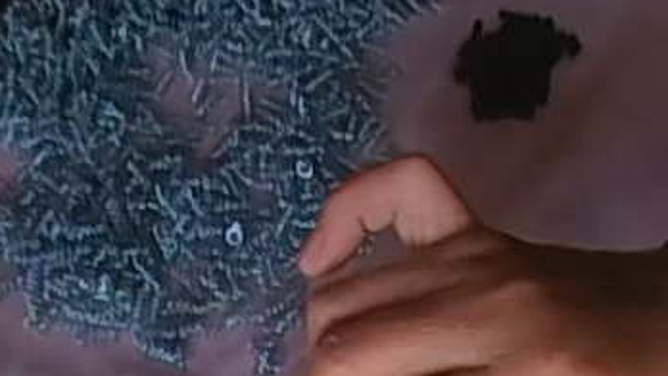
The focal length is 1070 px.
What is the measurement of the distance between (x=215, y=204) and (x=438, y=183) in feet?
0.661

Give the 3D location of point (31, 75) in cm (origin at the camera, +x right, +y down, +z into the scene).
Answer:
(-14.8, -5.5, 52.5)

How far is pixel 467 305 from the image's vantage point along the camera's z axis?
267mm

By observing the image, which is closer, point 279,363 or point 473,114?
point 279,363

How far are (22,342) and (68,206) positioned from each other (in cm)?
7.1

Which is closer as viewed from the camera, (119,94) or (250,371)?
(250,371)

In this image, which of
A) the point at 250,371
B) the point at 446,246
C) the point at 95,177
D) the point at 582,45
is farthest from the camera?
the point at 582,45

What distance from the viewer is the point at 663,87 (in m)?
0.550

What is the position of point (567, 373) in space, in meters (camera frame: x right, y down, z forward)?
(0.054, 0.043, 0.247)

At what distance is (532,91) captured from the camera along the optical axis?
0.530 meters

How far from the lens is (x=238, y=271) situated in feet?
1.493

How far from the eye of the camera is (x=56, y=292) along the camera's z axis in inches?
17.55

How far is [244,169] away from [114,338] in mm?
108

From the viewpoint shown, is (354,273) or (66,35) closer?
(354,273)

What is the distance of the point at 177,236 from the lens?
1.532 ft

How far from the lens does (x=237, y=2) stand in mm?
575

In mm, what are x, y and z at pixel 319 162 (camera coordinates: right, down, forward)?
(-7, -12, 497)

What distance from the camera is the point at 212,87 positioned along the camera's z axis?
1.767 ft

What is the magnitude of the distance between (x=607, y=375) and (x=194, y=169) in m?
0.282

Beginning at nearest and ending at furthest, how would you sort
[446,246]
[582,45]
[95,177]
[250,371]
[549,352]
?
1. [549,352]
2. [446,246]
3. [250,371]
4. [95,177]
5. [582,45]

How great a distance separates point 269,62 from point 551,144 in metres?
0.146

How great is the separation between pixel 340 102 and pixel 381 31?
59mm

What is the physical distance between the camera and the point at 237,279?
453 millimetres
